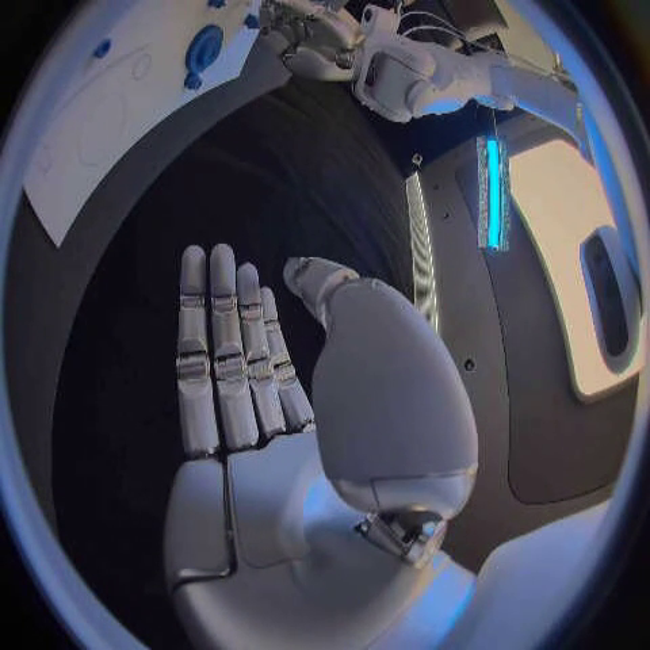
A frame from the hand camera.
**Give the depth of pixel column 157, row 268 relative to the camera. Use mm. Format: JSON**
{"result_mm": 213}

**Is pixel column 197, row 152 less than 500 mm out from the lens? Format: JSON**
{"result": true}

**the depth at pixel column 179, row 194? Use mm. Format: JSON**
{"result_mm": 240}

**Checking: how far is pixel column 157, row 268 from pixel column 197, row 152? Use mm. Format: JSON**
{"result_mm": 220}

